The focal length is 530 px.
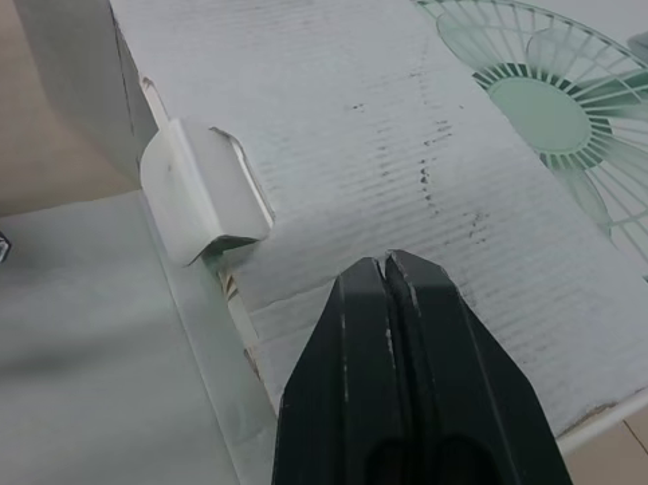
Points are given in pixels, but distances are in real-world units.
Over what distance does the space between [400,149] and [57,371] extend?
0.402 feet

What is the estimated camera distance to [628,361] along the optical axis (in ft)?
0.316

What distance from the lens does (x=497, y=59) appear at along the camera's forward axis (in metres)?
0.145

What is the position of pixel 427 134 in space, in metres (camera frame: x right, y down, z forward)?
(0.024, -0.025, 0.123)

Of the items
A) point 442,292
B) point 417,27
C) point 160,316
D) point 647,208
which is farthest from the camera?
point 160,316

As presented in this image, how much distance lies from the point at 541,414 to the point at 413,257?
3.9 cm

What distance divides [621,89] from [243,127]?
109 millimetres

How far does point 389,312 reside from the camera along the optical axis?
0.269 ft

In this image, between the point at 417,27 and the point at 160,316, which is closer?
the point at 417,27

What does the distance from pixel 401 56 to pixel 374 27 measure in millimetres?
13

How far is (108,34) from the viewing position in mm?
143

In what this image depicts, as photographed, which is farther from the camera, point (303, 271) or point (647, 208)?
point (647, 208)

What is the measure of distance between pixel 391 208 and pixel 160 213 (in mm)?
46

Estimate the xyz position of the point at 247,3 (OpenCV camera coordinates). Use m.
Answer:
(-0.020, -0.064, 0.139)

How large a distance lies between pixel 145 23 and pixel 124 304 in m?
0.092

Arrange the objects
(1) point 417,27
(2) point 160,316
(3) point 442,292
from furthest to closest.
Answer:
(2) point 160,316
(1) point 417,27
(3) point 442,292

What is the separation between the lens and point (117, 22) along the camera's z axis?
0.130 metres

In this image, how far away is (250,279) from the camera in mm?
96

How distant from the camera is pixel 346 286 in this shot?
8.9 centimetres

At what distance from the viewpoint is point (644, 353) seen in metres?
0.098

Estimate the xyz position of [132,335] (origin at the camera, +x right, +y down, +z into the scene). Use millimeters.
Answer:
(-61, 30, 173)

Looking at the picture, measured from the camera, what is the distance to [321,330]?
81 mm

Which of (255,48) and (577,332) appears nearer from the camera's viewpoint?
(577,332)
